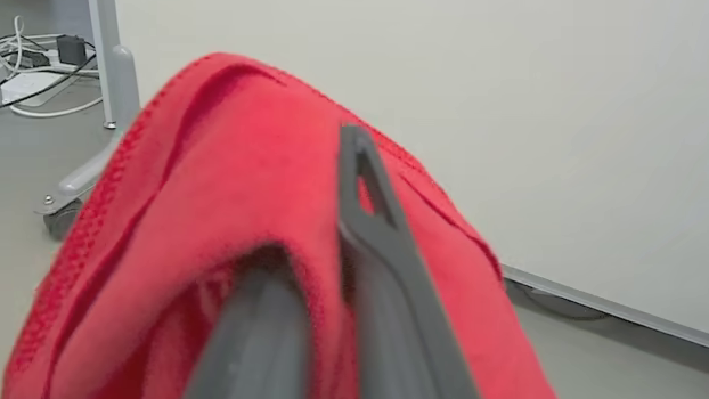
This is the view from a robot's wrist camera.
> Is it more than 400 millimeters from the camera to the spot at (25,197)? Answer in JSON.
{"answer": true}
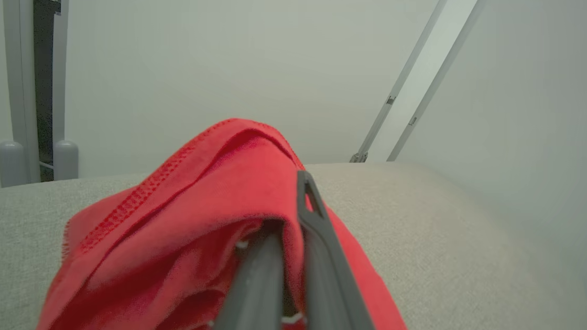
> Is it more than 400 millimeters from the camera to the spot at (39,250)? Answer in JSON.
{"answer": false}
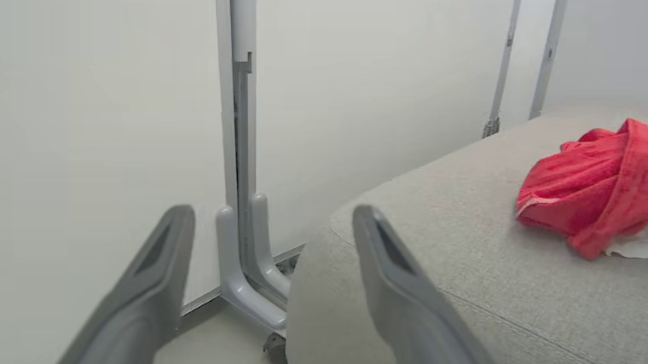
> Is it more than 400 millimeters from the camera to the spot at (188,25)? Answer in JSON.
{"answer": true}
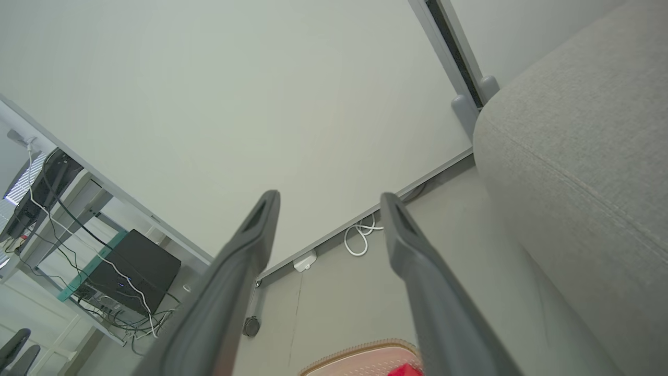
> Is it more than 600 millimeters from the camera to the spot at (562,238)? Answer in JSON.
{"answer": false}
